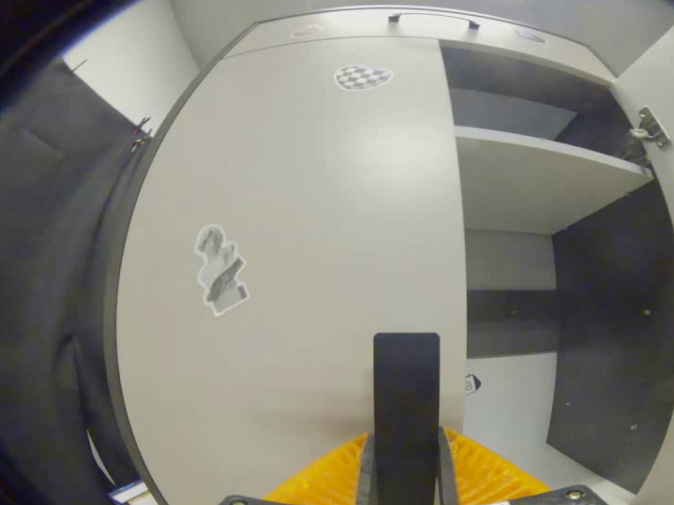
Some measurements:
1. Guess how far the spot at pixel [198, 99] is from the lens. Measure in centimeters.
about 27.6 cm
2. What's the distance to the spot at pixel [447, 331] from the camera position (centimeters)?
about 16.8 cm
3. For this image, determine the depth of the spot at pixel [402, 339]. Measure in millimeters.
about 126 mm
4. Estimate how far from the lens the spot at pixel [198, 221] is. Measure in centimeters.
about 22.1 cm
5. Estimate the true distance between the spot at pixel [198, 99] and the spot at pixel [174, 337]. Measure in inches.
about 11.1 in
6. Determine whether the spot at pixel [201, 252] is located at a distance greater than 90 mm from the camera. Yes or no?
yes
